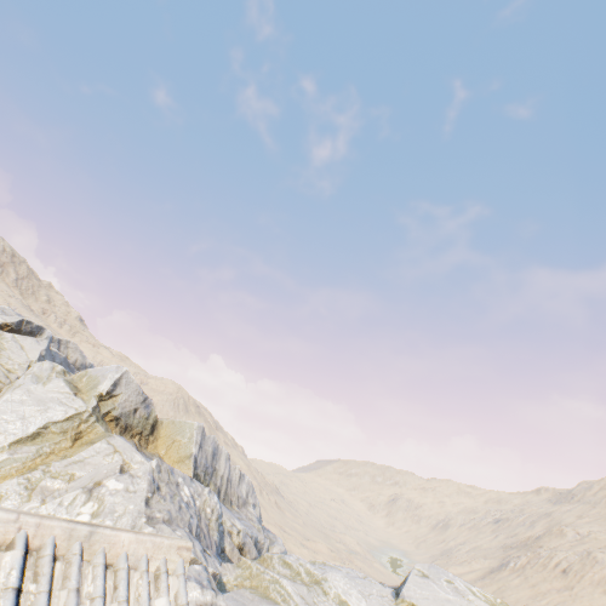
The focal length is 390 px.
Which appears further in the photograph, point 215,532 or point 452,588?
point 215,532

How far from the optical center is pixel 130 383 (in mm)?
24138

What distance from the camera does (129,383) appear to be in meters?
24.0

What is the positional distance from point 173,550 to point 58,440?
21072mm

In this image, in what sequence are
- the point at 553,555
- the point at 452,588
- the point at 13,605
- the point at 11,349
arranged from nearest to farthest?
1. the point at 13,605
2. the point at 452,588
3. the point at 11,349
4. the point at 553,555

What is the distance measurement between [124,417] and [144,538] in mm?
23227

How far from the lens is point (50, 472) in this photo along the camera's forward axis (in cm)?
1763

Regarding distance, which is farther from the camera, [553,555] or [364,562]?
[553,555]

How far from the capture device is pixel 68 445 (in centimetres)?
1982

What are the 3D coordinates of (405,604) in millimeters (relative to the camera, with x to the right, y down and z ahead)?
(4010, 12098, 15895)

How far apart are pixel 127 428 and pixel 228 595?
11885 millimetres

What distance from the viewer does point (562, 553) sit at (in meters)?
68.1

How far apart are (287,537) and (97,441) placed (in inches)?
1667

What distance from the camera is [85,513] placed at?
1299 cm

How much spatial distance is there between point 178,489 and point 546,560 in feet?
248

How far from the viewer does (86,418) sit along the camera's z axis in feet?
68.2

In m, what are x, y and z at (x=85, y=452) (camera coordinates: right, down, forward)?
(-11.09, 7.63, 18.85)

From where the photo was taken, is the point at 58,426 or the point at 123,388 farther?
the point at 123,388

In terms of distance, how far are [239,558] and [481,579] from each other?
67.5 m

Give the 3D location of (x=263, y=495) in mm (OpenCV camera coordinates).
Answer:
(-7081, 33127, 66240)

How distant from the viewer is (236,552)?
67.5 feet

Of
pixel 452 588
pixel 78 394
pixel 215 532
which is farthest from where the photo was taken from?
pixel 78 394

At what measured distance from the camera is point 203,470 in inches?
977
